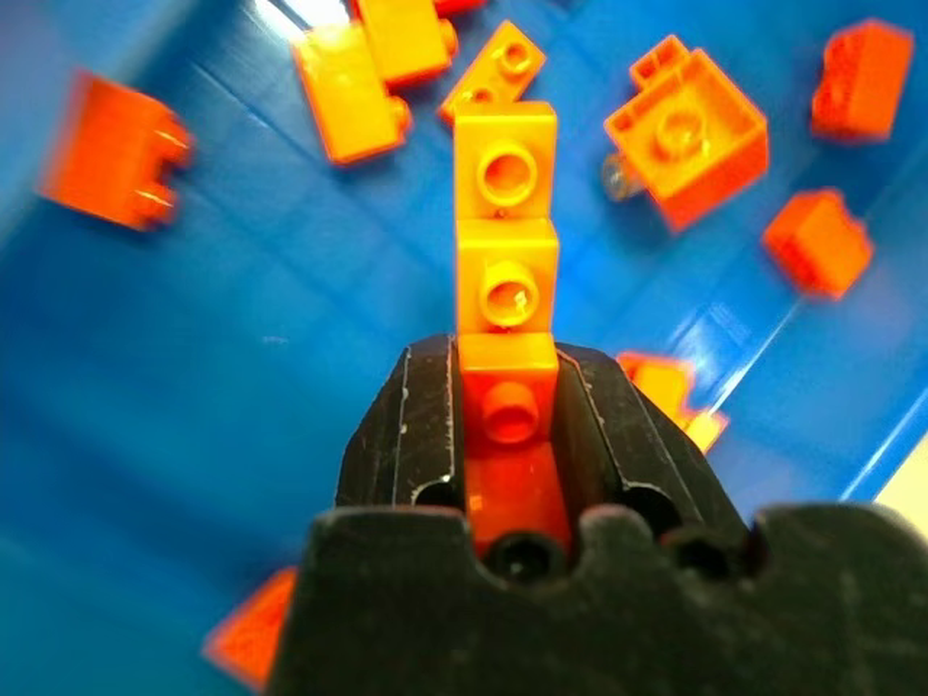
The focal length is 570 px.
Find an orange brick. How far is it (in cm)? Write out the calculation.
Pixel: (363, 122)
Endpoints: (309, 103), (381, 80)
Apparent span = √((381 − 309)² + (103 − 80)²) = 76 px
Actual span ≈ 2.0 cm
Distance = focal length × actual span ÷ apparent span = 570 × 2.0 ÷ 76 = 15.0 cm
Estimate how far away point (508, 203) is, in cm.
10.0
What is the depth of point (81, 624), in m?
0.141
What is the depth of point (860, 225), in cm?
20.0
